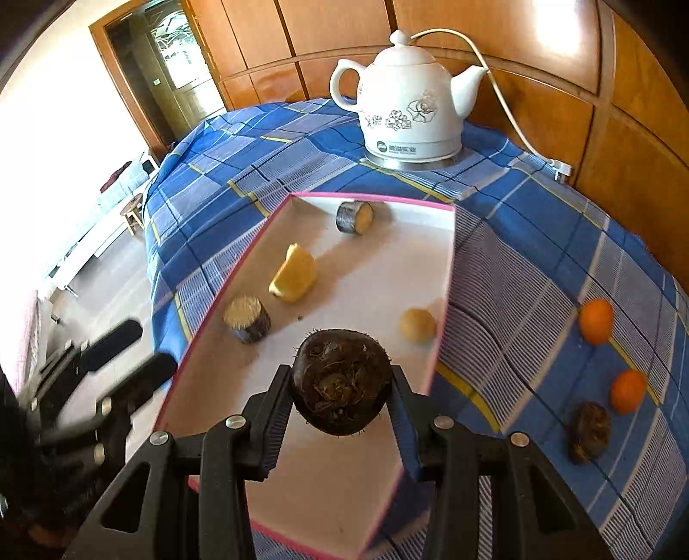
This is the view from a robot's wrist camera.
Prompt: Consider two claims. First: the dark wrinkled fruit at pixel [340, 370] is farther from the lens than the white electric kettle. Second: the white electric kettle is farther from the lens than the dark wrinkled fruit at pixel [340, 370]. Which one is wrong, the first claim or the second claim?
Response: the first claim

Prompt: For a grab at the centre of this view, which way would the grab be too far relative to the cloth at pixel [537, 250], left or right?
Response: left

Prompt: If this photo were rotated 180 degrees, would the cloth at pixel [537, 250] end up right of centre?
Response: no

